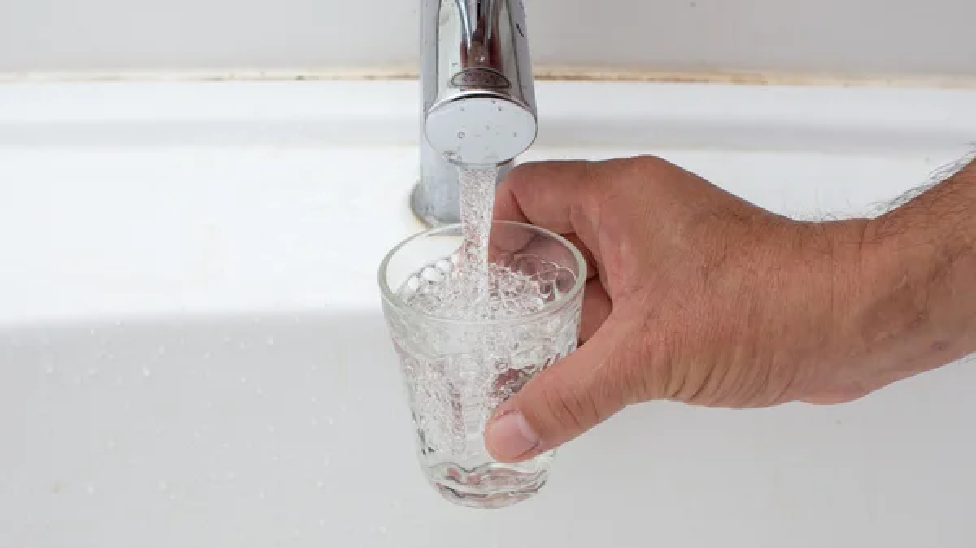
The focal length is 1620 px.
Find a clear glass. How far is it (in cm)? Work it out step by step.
Location: (480, 352)
Edge pixels: (461, 501), (496, 221)
Size in pixels = sqrt((496 - 461)^2 + (501 - 221)^2) = 282 px
True size: about 9.3 cm
Distance = focal length * true size / size in pixels = 1620 * 9.3 / 282 = 53.4 cm
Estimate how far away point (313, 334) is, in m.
0.582
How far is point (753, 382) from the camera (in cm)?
53.7
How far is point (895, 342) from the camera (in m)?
0.539
